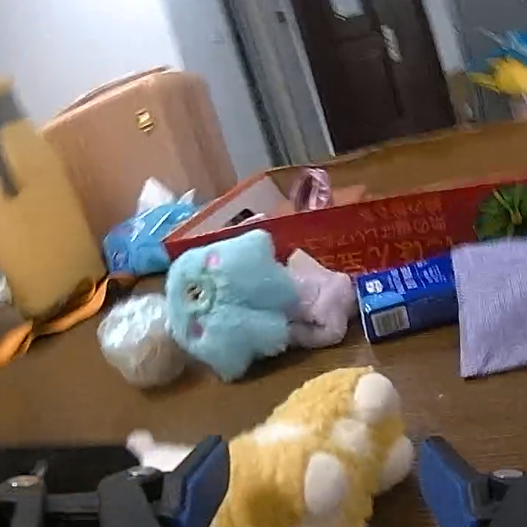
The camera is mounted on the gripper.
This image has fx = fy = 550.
Operator: After the wrist spins the camera 360 degrees about its viewing axis, where does the box at pixel 411,297 appear, right or left?
[A] left
[B] right
Robot: B
Operator: Moving the box at pixel 411,297 which way, left or right, would make it more off-centre in the picture?
[A] left
[B] right
Robot: B
